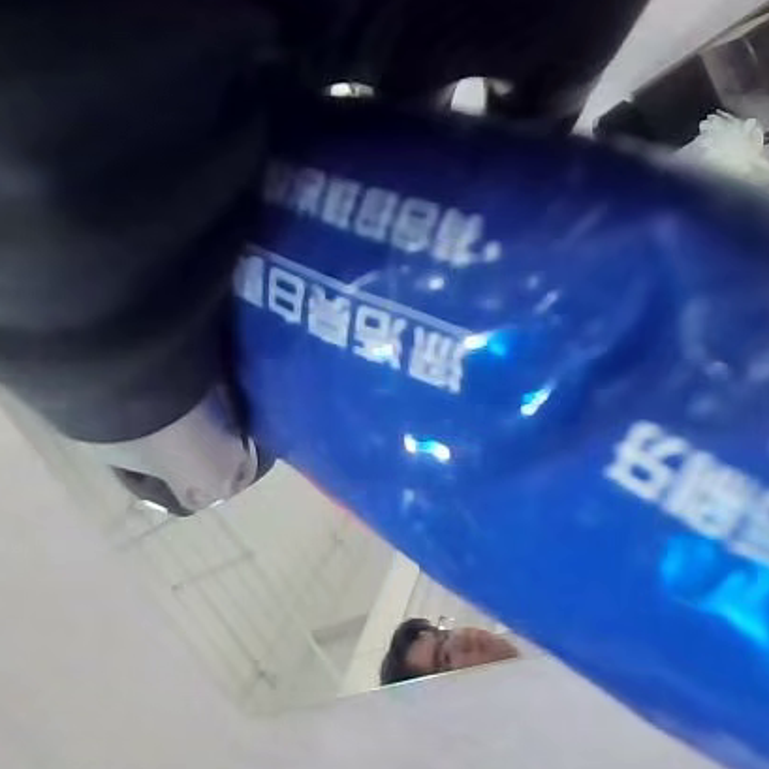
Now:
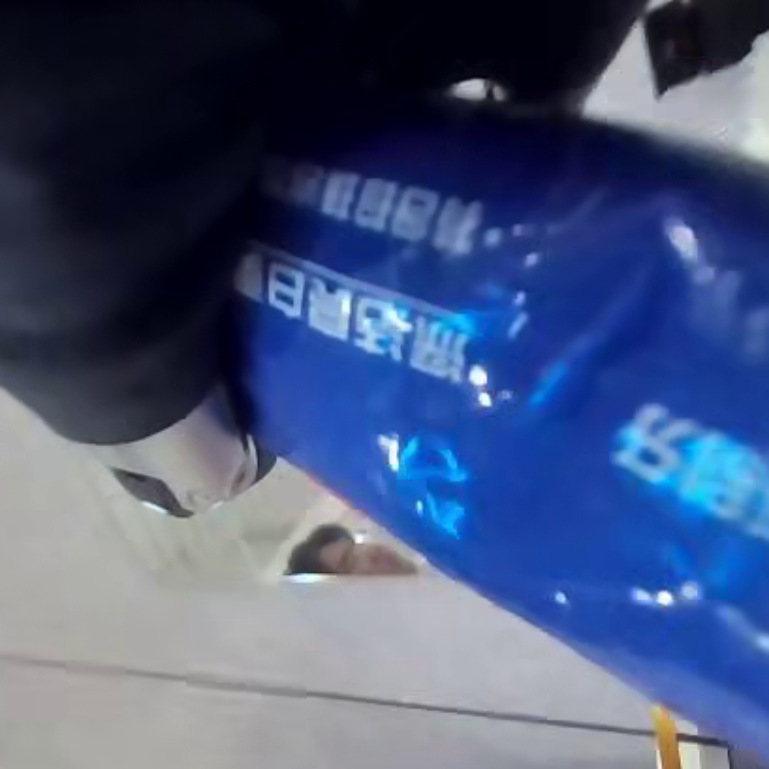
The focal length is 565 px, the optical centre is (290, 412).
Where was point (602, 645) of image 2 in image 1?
on the gripper
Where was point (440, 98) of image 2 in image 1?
on the gripper
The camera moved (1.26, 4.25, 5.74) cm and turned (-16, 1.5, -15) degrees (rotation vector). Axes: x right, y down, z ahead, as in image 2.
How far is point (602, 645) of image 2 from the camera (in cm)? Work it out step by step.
Same point in image 1: it moves with the camera, so can't triangulate
Depth by eye ≈ 6.0 cm
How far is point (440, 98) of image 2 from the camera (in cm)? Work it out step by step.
Same point in image 1: it moves with the camera, so can't triangulate
Depth by eye ≈ 6.7 cm
